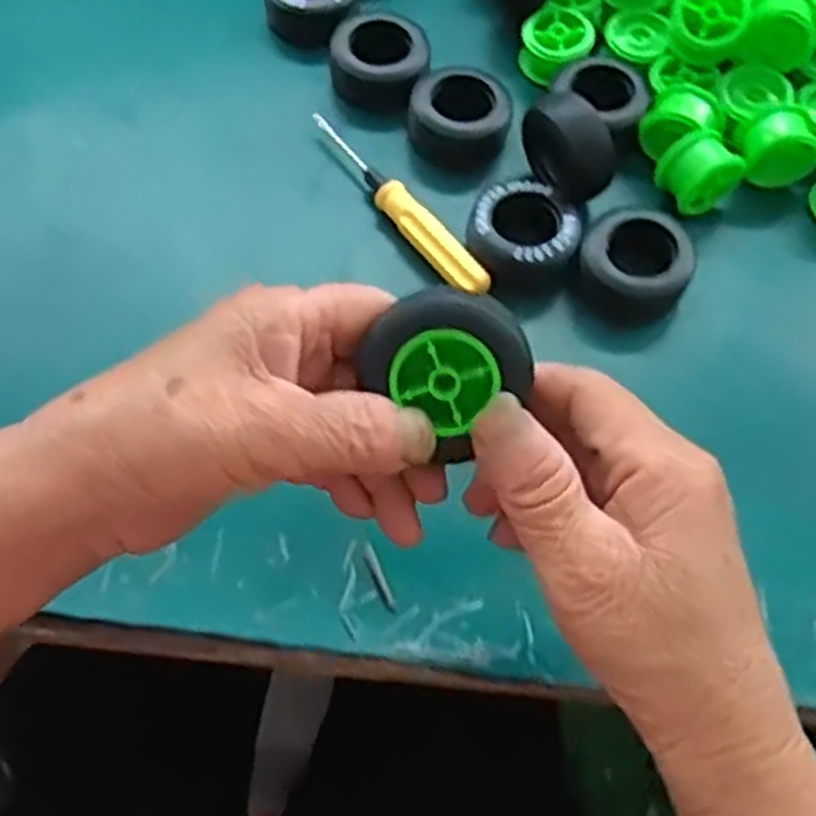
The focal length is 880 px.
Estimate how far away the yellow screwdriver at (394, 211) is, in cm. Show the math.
Edges: (313, 114), (484, 294)
True size across the view ≈ 11.5 cm
Apparent size = √((484 - 313)² + (294 - 114)²) = 248 px
Depth = focal length · true size / apparent size = 880 · 11.5 / 248 = 40.8 cm
